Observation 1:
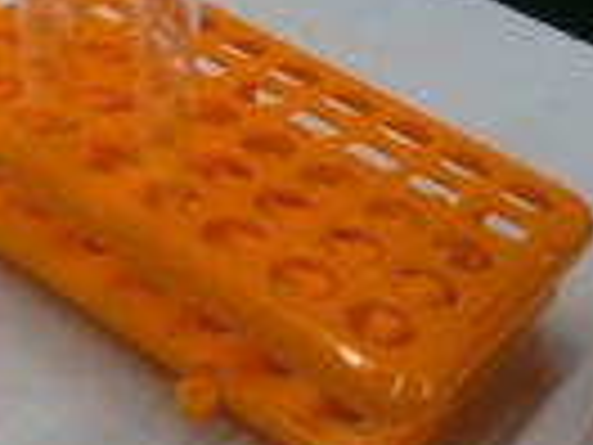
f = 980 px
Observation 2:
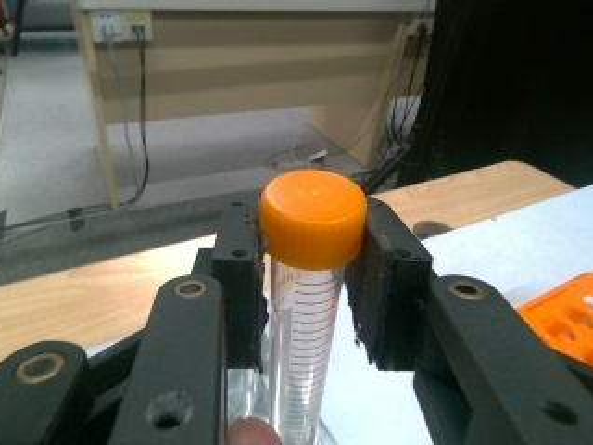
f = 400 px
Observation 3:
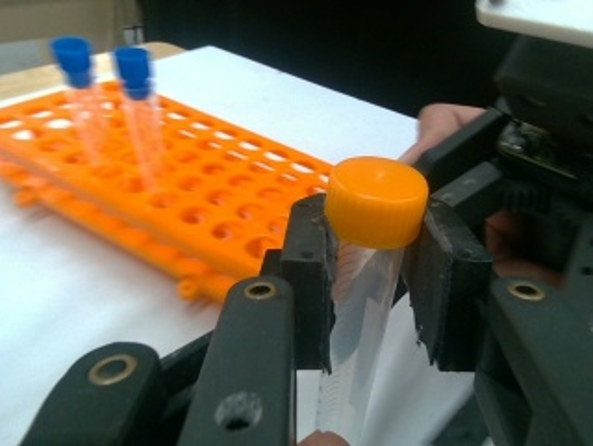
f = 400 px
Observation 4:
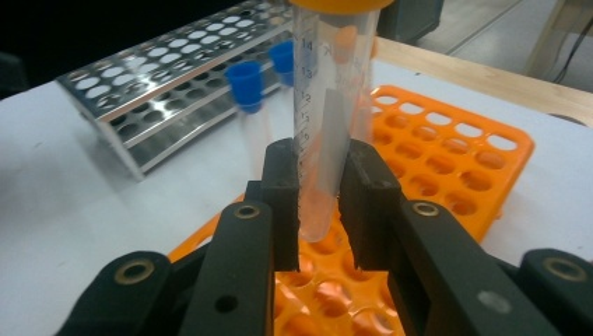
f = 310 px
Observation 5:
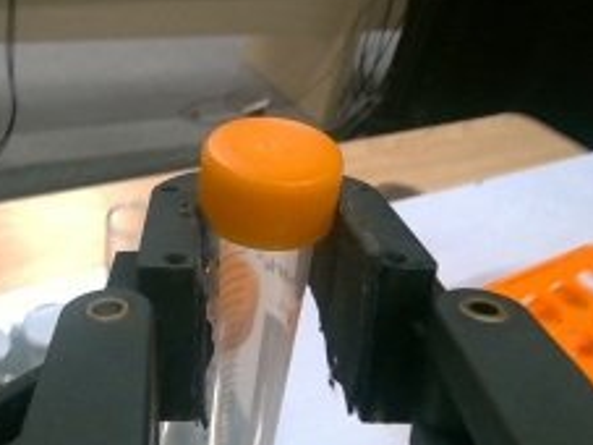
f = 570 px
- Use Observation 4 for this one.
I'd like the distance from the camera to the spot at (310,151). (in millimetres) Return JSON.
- {"answer_mm": 85}
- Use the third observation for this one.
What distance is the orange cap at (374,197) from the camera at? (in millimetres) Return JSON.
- {"answer_mm": 86}
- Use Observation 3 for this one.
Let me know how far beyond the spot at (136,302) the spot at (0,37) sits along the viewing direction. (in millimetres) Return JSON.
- {"answer_mm": 1176}
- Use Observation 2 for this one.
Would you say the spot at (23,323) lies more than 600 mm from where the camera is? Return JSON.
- {"answer": false}
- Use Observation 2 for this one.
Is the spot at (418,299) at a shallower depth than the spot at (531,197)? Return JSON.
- {"answer": true}
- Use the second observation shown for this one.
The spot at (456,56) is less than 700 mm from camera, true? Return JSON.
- {"answer": false}
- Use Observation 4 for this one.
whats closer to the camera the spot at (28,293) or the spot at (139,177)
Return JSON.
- {"answer": "spot at (28,293)"}
